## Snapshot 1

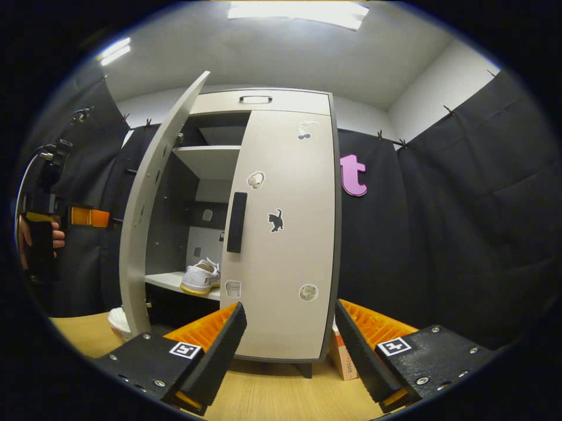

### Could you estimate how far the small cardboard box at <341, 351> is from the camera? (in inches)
12.0 inches.

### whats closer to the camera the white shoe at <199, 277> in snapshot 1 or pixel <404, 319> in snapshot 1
The white shoe at <199, 277> in snapshot 1.

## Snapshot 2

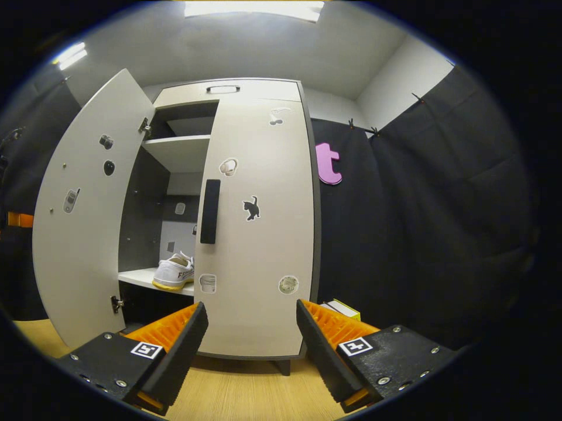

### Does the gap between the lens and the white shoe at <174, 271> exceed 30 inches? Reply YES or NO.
NO.

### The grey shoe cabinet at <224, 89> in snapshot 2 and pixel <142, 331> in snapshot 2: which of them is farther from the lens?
The grey shoe cabinet at <224, 89> in snapshot 2.

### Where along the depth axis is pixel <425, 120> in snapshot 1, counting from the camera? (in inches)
43.9 inches.

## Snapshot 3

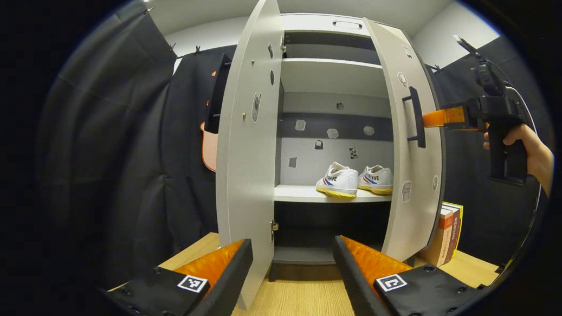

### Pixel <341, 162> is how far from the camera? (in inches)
26.1 inches.

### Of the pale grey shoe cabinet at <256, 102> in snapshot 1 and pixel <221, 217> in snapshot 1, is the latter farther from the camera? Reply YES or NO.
YES.

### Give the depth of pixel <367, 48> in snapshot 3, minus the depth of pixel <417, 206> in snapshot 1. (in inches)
-13.7 inches.

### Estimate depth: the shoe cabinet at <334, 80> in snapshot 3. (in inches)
22.0 inches.

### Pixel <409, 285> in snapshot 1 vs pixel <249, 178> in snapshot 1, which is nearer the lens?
Pixel <249, 178> in snapshot 1.

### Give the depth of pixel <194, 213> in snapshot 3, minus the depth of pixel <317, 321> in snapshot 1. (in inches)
22.1 inches.

